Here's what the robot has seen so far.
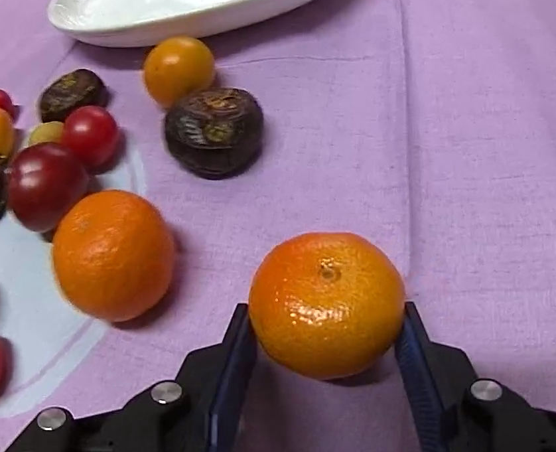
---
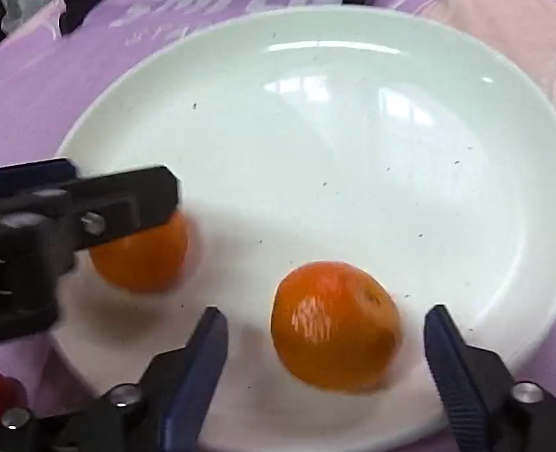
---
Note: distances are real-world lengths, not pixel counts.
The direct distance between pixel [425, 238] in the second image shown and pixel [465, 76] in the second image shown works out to 101 mm.
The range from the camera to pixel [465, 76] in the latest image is 195 mm.
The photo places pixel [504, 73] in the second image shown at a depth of 177 mm.
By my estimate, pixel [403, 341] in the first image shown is 99 mm from the camera.
